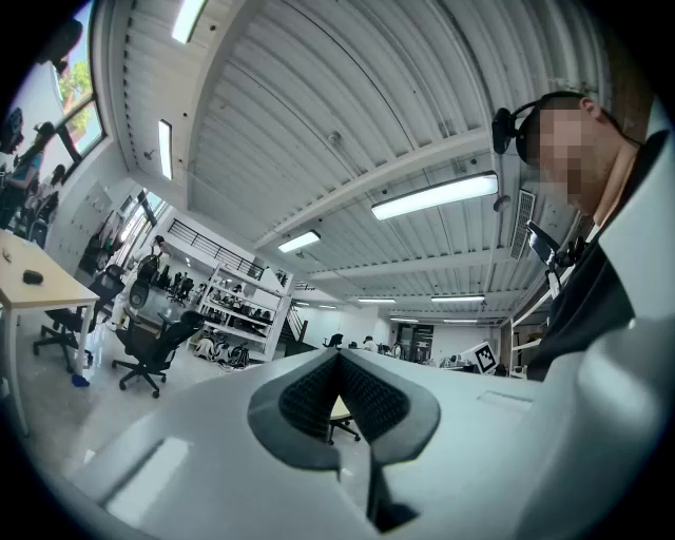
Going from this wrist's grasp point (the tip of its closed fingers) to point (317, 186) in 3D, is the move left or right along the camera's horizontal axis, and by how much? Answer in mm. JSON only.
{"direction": "left", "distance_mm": 246}

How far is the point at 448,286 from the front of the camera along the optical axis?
3.465 m

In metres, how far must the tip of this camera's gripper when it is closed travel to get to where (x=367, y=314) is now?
6.223

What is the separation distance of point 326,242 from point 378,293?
3.003m

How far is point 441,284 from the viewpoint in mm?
3477

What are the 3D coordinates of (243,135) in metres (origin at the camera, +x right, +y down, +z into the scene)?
(-1.082, -1.542, 1.360)

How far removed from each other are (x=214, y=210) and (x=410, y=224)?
396.3 centimetres

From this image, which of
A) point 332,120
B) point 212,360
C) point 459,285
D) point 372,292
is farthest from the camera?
point 372,292

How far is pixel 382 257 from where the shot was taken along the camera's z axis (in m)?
3.150

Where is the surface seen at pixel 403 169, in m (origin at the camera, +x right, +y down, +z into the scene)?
(0.619, -0.913, 1.263)

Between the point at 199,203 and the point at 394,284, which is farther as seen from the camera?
the point at 394,284

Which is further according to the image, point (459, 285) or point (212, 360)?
point (459, 285)

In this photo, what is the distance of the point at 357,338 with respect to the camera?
580.0 centimetres

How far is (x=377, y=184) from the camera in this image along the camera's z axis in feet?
4.912

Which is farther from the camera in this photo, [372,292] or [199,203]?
[372,292]

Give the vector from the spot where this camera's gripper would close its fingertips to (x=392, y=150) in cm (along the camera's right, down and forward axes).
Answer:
(54.0, -119.6, 117.3)

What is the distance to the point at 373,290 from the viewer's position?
512.2 centimetres

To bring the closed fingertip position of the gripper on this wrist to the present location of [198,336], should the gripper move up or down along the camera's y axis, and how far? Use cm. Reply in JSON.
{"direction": "down", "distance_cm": 132.6}

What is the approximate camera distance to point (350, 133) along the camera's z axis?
1224mm

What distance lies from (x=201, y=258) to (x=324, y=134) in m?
9.513

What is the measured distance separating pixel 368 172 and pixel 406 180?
0.430 meters

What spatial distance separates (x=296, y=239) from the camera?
2.573 meters

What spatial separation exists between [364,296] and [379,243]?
3.356 meters

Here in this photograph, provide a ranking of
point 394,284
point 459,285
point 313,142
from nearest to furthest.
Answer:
point 313,142
point 459,285
point 394,284

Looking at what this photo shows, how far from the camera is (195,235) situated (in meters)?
7.062

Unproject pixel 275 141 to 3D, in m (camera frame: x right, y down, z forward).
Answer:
(-0.670, -1.401, 1.422)

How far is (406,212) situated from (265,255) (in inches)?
152.19
